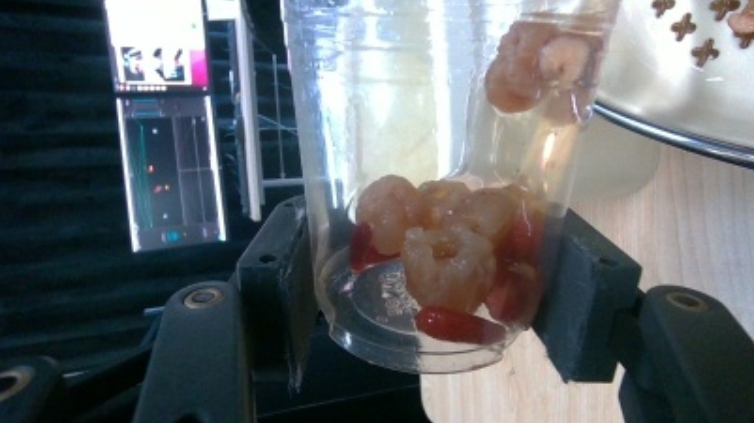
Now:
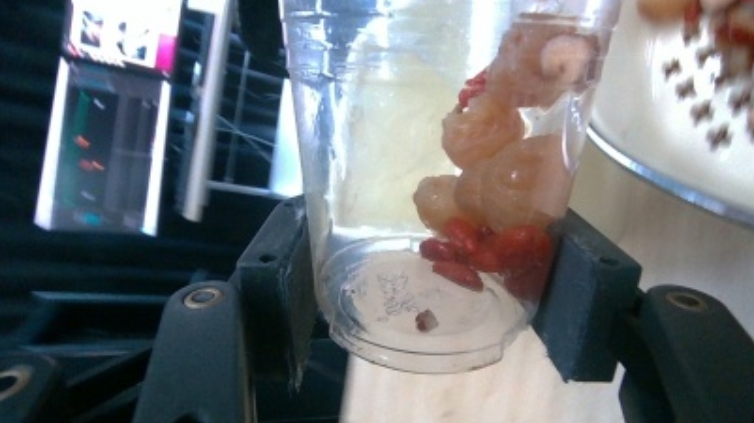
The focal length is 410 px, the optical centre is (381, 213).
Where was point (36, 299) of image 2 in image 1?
[148, 315]
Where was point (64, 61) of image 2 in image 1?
[119, 98]
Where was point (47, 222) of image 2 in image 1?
[141, 246]
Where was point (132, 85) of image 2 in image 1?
[179, 106]
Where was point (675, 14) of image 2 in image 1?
out of view
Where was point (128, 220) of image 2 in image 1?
[206, 232]
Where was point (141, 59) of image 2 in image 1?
[182, 79]
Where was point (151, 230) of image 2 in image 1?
[225, 236]
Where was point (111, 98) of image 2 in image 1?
[165, 123]
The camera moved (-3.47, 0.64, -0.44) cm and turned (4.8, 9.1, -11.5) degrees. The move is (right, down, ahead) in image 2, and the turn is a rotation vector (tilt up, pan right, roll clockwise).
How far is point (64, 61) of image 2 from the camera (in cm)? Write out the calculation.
In image 1: (119, 98)
Lens distortion: small
Without the rotation = (119, 98) rotated by (-4.8, -9.1, 11.5) degrees = (55, 62)
Shift in x = 55 - 64 = -9 px, too small to triangulate
Depth ~ 151.2 cm
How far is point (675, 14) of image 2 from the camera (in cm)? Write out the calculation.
In image 1: out of view, so can't triangulate
Depth ~ 15.5 cm
